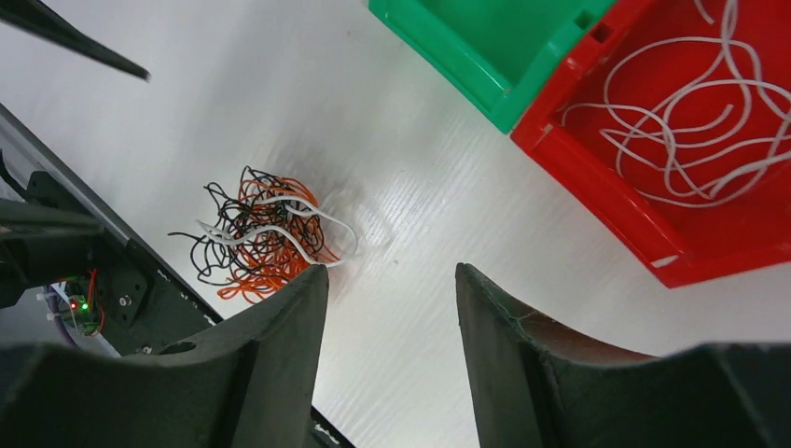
direction to move the glossy green bin at <495, 44> to reach the red tray at <696, 245>, left or right: right
In this shot, the vertical image direction of the glossy green bin at <495, 44> with respect to the red tray at <696, 245> is up.
